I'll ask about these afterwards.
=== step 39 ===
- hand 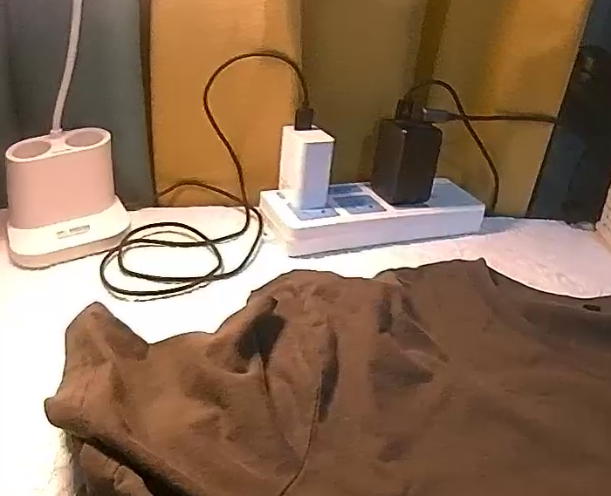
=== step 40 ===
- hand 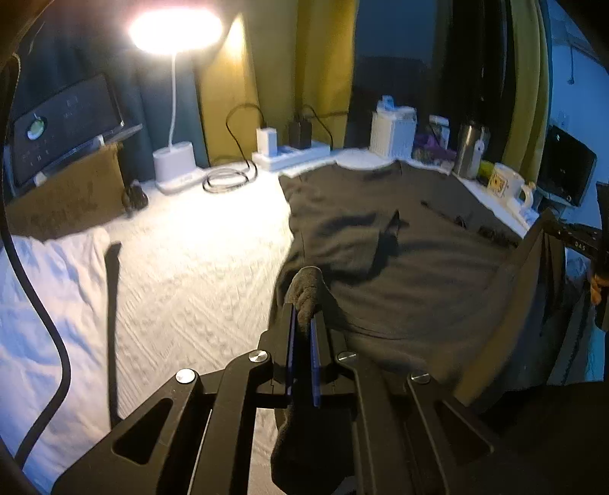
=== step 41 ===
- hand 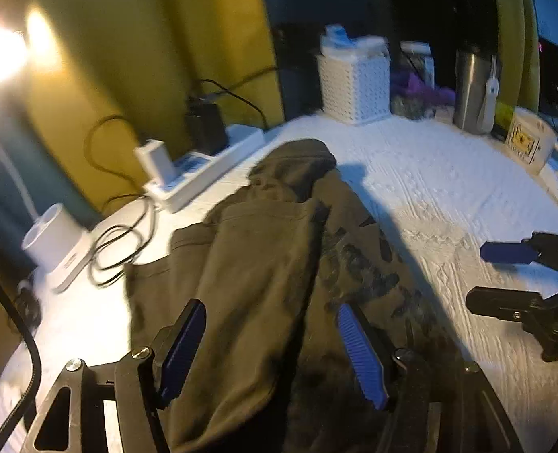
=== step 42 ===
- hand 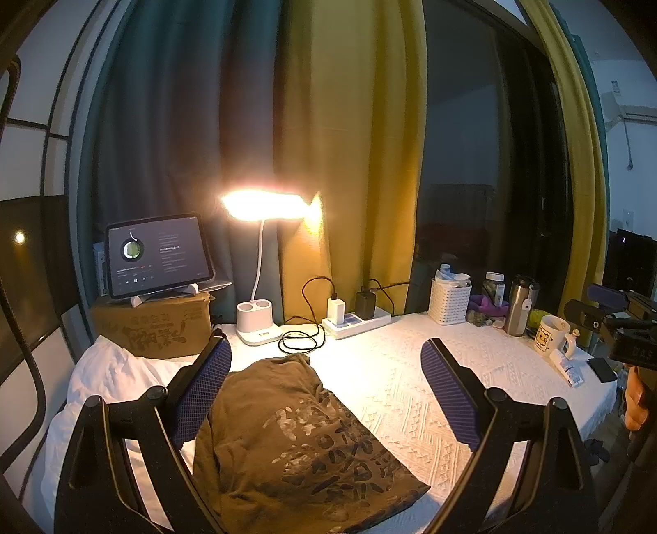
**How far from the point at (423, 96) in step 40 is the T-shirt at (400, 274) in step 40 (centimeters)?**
87.5 cm

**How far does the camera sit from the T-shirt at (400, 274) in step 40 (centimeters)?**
Somewhere near 25.6 cm.

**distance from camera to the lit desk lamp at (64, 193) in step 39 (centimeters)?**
I'd estimate 40.3 cm.

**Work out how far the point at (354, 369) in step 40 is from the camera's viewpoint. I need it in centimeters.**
It's roughly 7.0 cm from the lens.

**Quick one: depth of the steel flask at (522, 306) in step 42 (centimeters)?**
Estimated at 51.8 cm.

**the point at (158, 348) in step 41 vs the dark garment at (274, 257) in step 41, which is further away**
The dark garment at (274, 257) in step 41 is the farther one.

